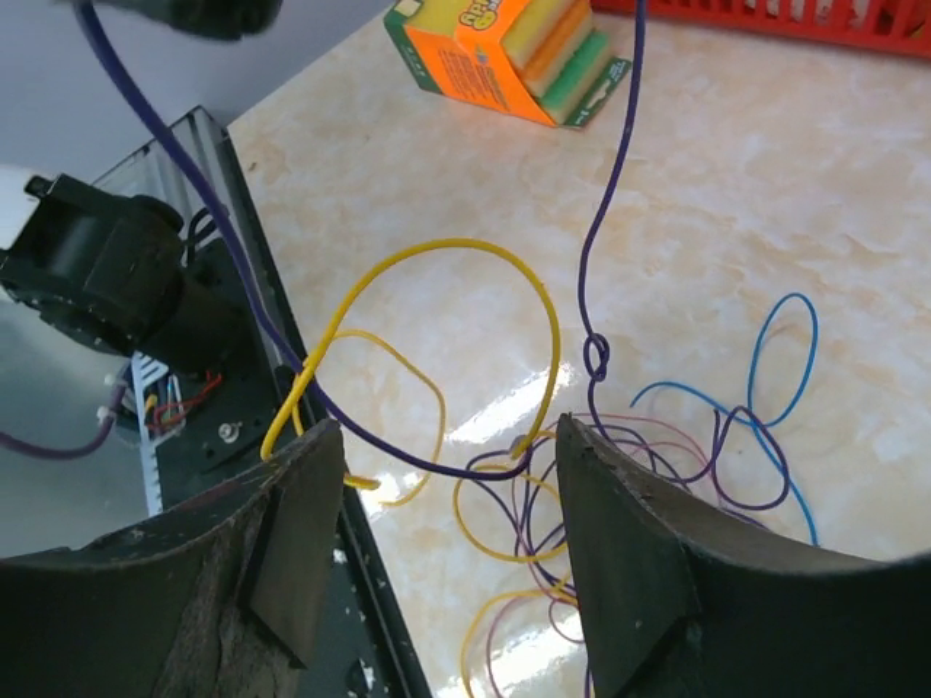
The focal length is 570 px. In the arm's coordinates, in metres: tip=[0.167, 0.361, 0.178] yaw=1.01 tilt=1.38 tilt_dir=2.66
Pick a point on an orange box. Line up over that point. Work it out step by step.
Orange box: at (447, 39)
Going straight down, the gripper lands at: (571, 540)
Offset right in the image ≈ -0.042 m
Offset up in the image ≈ 0.317 m
Image right, in the arm's axes = (cos(yaw), sin(yaw)) = (cos(1.01), sin(1.01)) = (0.532, 0.847)
Image up, in the arm's axes = (-sin(yaw), cos(yaw)) = (-0.847, 0.532)
Move = offset right × image right + offset up × image up = -0.042 × (0.532, 0.847) + 0.317 × (-0.847, 0.532) = (-0.291, 0.133) m
Target = tip + move = (0.167, 0.361) + (-0.291, 0.133) = (-0.124, 0.494) m
Length of the move = √((-0.291)² + 0.133²) = 0.320 m
Lined up to begin with (within 0.02 m)? 0.320 ≥ 0.02, so no
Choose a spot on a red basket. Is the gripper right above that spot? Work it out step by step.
Red basket: at (880, 25)
Going straight down, the gripper lands at: (571, 540)
Offset right in the image ≈ 0.202 m
Offset up in the image ≈ 0.257 m
Image right, in the arm's axes = (cos(yaw), sin(yaw)) = (cos(1.01), sin(1.01)) = (0.532, 0.847)
Image up, in the arm's axes = (-sin(yaw), cos(yaw)) = (-0.847, 0.532)
Move = offset right × image right + offset up × image up = 0.202 × (0.532, 0.847) + 0.257 × (-0.847, 0.532) = (-0.110, 0.308) m
Target = tip + move = (0.167, 0.361) + (-0.110, 0.308) = (0.057, 0.669) m
Length of the move = √((-0.110)² + 0.308²) = 0.327 m
Lined up (within 0.02 m)? 0.327 ≥ 0.02, so no
